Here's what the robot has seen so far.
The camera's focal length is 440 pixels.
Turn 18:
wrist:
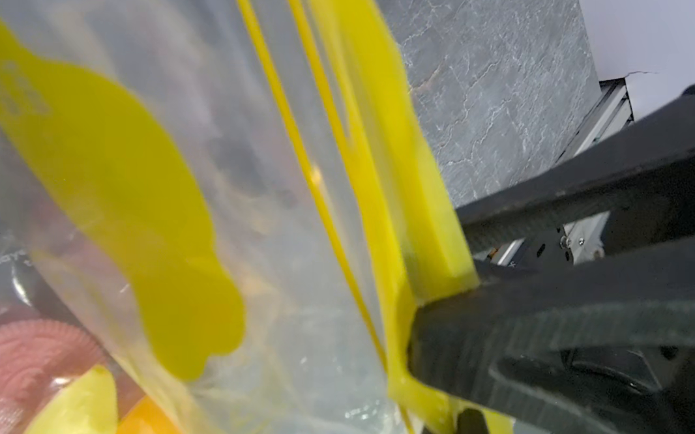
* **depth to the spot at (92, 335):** 17.2cm
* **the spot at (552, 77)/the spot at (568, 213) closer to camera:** the spot at (568, 213)
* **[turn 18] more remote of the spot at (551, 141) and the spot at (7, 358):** the spot at (551, 141)
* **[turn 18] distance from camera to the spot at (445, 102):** 30.5cm
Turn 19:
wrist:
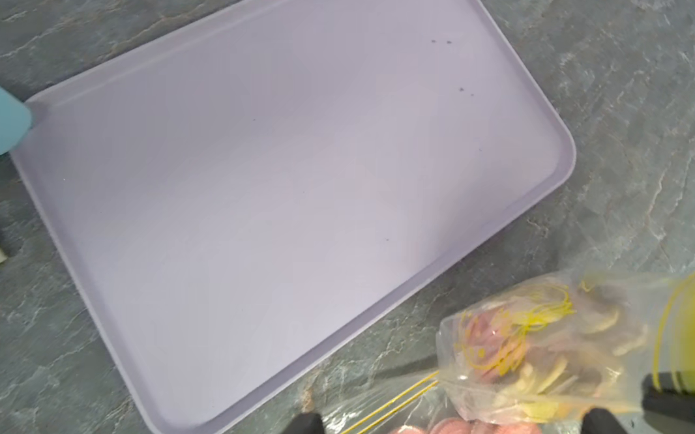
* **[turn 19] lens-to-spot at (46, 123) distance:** 38.4cm
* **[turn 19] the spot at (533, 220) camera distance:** 35.8cm
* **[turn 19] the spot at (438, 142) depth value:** 37.2cm
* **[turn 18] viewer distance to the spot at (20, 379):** 16.1cm
